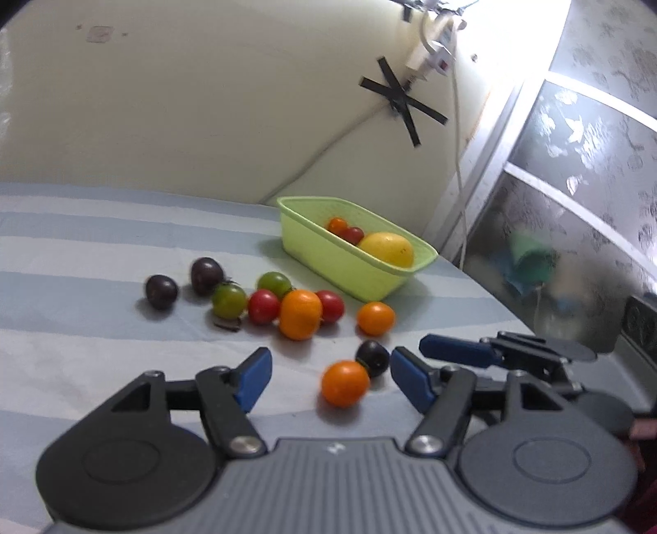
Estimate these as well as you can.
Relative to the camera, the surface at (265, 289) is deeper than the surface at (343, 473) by 7 in.
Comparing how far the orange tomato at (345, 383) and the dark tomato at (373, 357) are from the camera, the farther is the dark tomato.
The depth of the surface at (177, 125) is 13 in.
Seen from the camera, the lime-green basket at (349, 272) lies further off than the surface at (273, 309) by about 3 in.
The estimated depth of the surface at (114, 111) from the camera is 11 in.
